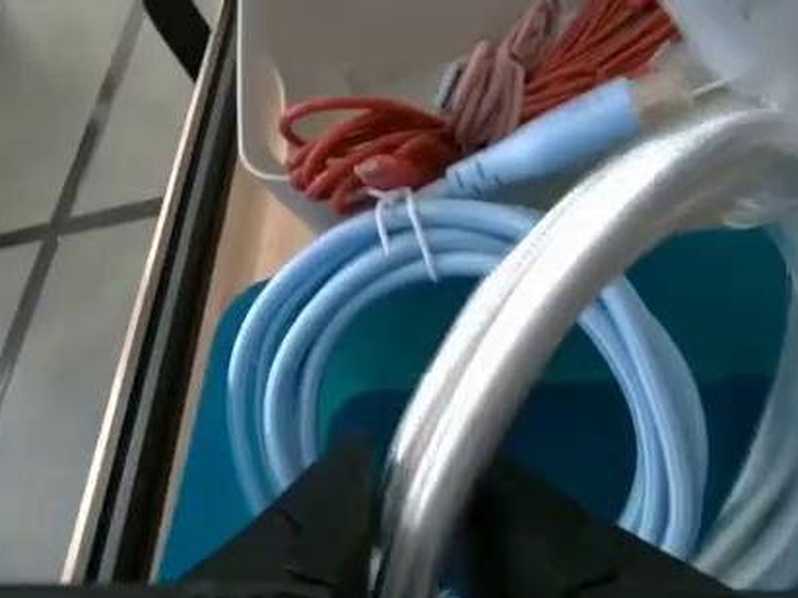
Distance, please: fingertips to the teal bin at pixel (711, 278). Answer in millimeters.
114 mm
